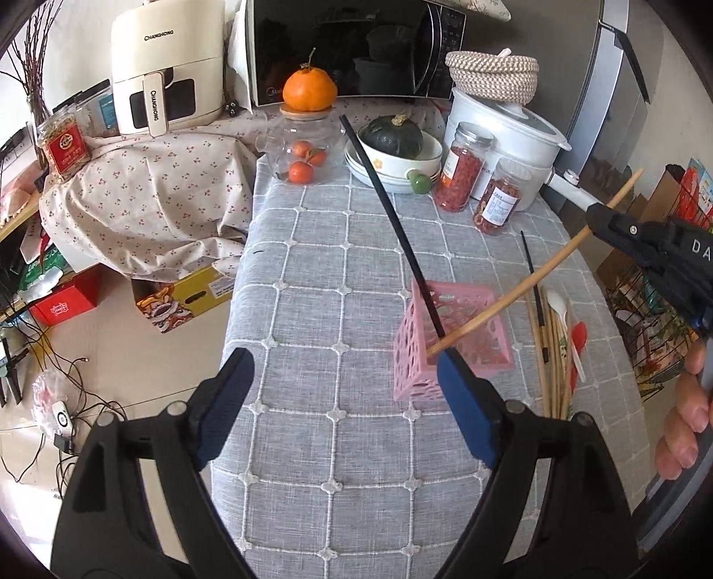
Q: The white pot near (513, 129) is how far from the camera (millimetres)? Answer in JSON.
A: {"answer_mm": 310}
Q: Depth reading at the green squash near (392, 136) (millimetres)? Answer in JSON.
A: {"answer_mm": 386}
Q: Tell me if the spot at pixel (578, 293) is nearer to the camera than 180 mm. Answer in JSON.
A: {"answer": false}
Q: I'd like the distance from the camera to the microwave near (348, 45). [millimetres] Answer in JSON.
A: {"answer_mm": 357}
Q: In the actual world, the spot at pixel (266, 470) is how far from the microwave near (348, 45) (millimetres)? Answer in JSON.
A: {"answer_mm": 616}
